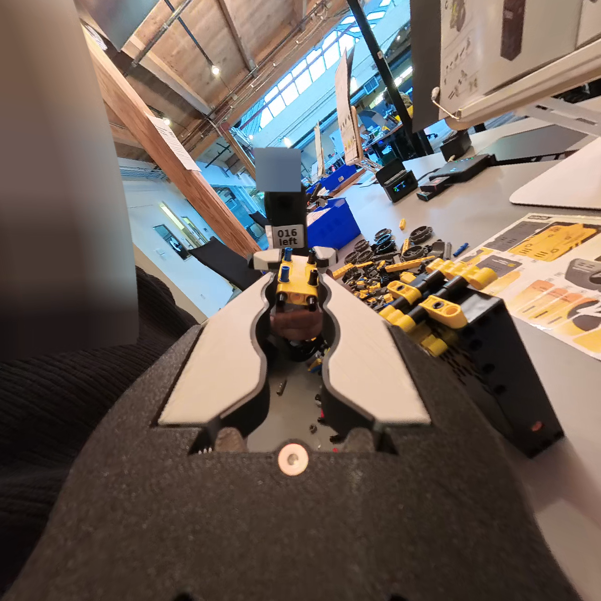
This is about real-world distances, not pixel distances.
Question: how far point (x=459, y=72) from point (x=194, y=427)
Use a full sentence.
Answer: The segment joining point (x=459, y=72) and point (x=194, y=427) has a length of 439mm.

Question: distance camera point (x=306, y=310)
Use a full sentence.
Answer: From where the picture was taken, point (x=306, y=310) is about 275mm away.

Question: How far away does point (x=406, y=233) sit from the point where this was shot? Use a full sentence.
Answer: The estimated depth of point (x=406, y=233) from the camera is 493mm.

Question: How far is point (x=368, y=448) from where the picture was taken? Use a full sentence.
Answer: The depth at point (x=368, y=448) is 57mm.

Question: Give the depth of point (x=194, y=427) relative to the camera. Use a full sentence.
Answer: The distance from the camera to point (x=194, y=427) is 62mm.

